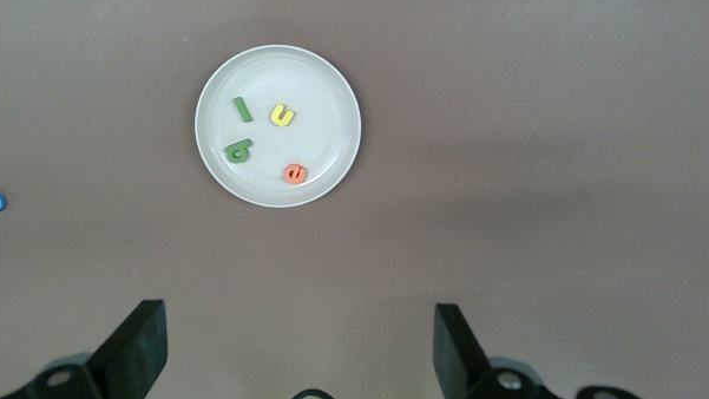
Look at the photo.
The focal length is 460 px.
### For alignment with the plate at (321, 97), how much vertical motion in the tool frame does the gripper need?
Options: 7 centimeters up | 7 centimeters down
7 centimeters up

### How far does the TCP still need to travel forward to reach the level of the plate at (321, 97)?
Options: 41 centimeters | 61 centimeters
41 centimeters

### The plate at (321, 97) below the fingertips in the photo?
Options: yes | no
no

